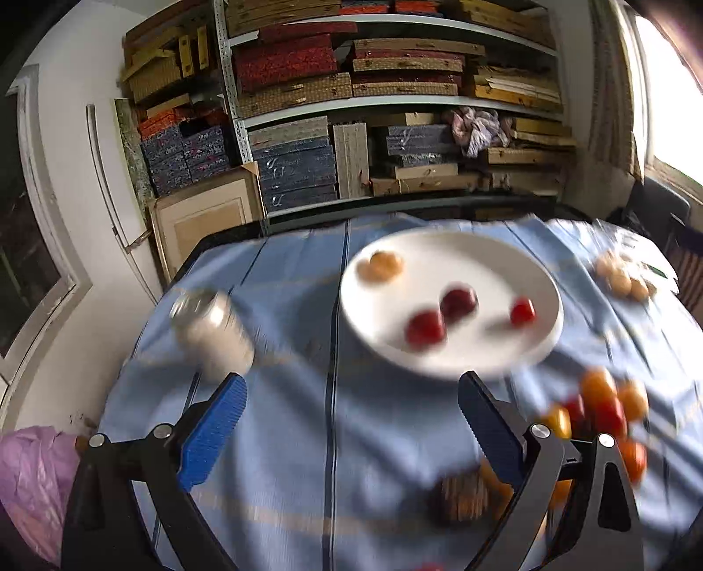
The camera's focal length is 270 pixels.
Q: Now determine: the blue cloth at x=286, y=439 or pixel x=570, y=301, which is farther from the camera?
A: I think pixel x=570, y=301.
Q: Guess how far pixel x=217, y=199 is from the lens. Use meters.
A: Close to 1.149 m.
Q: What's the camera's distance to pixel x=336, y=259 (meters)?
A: Pixel x=336, y=259 sits about 0.429 m away.
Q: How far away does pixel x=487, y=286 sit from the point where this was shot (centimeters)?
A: The camera is 32.0 cm from pixel x=487, y=286.
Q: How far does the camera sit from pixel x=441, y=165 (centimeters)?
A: The camera is 124.9 cm from pixel x=441, y=165.
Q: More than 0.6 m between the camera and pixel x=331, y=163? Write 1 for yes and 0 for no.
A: 1
